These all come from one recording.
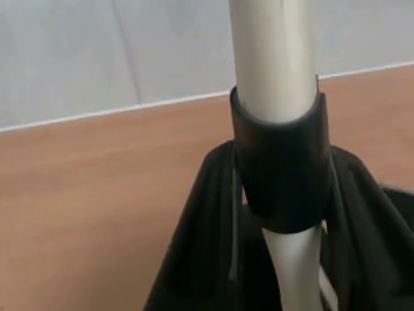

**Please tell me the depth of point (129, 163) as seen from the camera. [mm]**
516

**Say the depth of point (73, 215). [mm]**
463

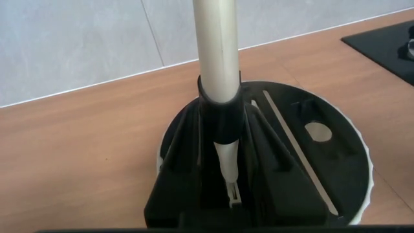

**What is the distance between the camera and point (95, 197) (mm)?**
335

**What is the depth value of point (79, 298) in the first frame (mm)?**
388

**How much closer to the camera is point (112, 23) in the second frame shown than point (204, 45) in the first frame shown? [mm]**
81

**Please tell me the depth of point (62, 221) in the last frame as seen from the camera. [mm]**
318

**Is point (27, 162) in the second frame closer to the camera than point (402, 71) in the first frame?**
yes

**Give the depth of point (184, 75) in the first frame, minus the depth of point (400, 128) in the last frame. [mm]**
249

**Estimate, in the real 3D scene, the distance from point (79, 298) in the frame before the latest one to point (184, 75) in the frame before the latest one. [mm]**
316

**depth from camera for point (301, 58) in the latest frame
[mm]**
530

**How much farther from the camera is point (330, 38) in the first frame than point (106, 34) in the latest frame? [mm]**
86

